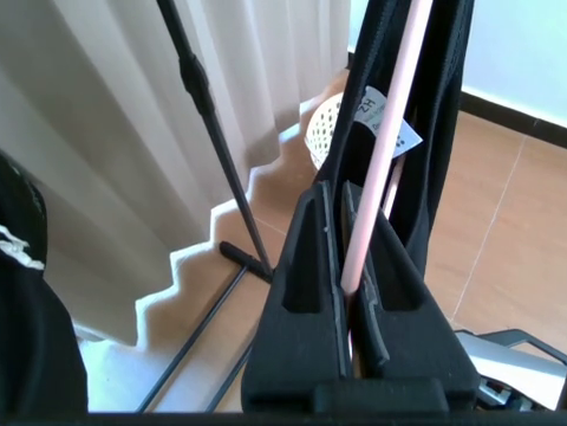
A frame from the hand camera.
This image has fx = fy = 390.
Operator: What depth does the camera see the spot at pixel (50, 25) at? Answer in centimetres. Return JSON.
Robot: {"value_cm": 59.4}
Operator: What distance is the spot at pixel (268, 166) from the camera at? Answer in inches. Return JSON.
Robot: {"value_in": 57.7}
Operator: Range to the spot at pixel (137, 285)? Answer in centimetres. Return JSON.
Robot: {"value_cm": 112.0}
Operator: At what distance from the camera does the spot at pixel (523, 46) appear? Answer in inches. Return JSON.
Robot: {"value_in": 46.2}
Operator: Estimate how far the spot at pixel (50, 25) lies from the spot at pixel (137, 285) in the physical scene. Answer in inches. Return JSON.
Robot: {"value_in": 28.3}
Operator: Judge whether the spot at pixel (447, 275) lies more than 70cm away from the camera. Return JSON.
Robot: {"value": true}
